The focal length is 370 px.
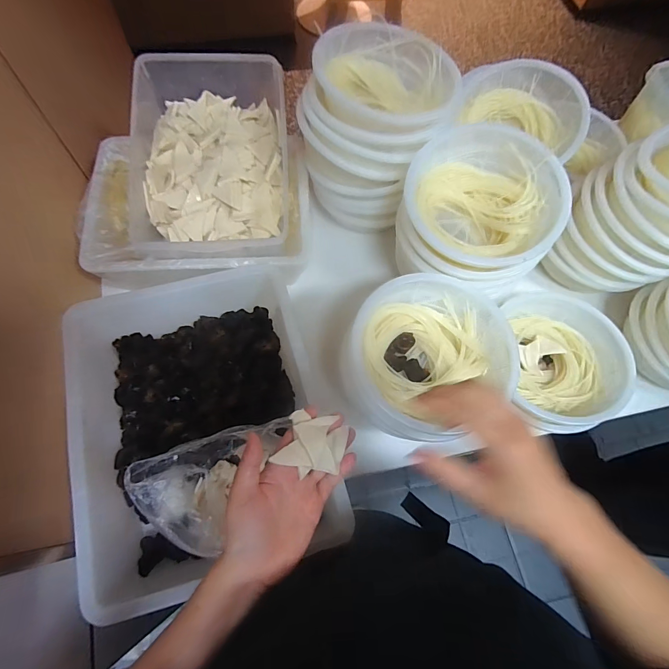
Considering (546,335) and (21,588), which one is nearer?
(21,588)

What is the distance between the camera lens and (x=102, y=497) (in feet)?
1.260

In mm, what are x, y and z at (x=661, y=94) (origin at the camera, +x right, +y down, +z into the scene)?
(519, -377, 640)

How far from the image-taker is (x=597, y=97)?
6.827ft

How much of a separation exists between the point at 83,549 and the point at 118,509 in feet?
0.196

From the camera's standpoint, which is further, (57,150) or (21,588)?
(57,150)

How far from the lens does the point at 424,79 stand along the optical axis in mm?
538

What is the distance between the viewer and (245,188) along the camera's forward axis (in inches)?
21.32

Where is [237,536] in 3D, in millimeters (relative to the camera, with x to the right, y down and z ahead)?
(-74, 155, 269)

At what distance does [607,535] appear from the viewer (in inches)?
10.47

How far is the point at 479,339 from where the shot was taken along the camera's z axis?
1.508 ft

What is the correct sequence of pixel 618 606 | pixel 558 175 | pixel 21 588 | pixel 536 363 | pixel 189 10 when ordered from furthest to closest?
pixel 189 10 > pixel 536 363 > pixel 558 175 > pixel 21 588 > pixel 618 606

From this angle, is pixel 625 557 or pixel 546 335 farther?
pixel 546 335

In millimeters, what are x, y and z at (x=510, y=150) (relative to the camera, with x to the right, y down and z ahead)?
(213, -220, 479)

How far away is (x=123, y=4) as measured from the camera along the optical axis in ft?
5.238

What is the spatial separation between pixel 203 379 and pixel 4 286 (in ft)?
0.792

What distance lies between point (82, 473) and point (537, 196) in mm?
608

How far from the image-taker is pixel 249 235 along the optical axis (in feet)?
1.793

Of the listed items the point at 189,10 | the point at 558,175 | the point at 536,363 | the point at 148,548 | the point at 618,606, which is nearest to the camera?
the point at 618,606

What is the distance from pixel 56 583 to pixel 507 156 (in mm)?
675

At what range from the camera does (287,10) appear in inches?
77.08

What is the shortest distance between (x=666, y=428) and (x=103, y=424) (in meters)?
1.727

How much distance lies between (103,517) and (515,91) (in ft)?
2.667
